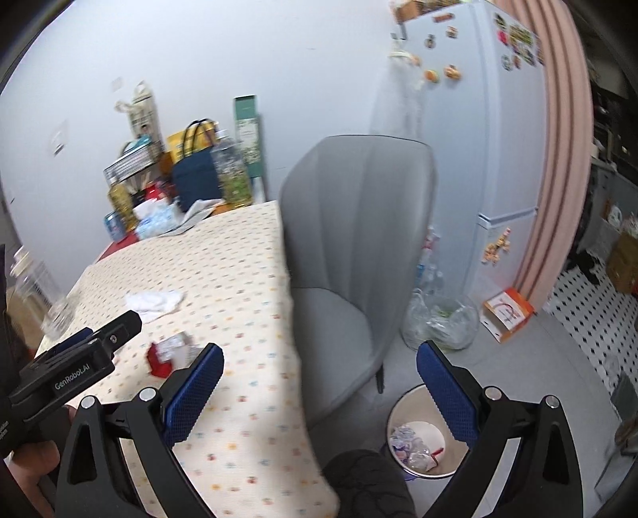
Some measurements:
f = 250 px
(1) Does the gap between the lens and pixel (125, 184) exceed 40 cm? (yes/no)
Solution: yes
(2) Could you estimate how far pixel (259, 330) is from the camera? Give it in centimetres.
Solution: around 29 cm
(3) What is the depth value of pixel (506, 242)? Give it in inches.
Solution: around 32 in
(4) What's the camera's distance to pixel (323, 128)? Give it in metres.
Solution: around 0.95 m
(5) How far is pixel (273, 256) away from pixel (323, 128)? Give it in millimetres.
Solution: around 804 mm
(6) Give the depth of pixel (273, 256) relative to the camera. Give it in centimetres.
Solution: around 44 cm
